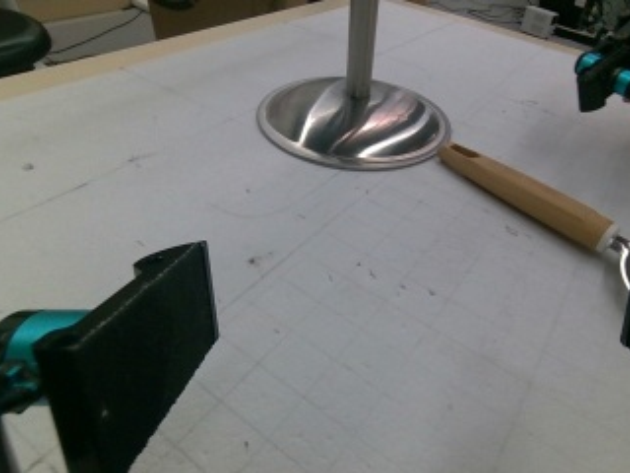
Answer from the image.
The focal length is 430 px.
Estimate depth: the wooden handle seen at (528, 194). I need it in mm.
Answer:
approximately 258 mm
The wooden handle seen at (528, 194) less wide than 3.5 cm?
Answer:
yes
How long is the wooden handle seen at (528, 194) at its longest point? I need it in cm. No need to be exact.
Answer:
approximately 12 cm
